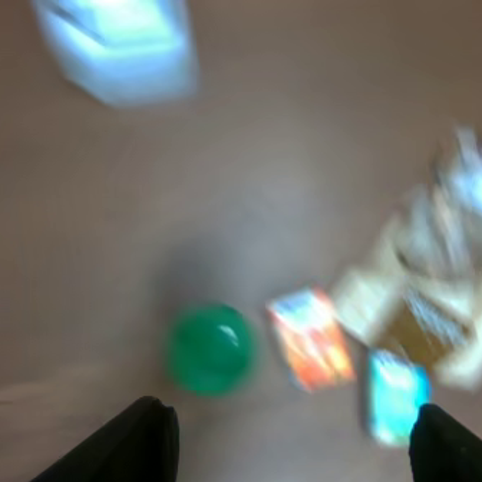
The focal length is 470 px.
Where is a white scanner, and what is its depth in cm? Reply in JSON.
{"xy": [116, 42], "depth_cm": 36.4}
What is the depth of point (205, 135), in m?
0.401
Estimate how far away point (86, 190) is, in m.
0.384
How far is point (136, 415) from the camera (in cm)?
8.3
